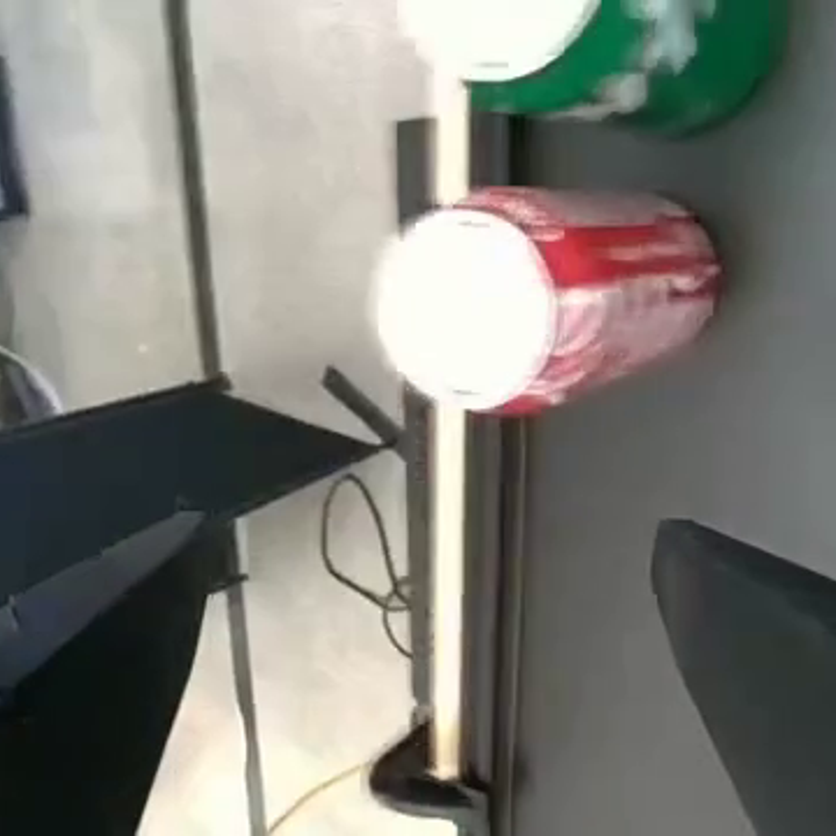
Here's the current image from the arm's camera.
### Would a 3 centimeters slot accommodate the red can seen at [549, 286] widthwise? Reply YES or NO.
NO.

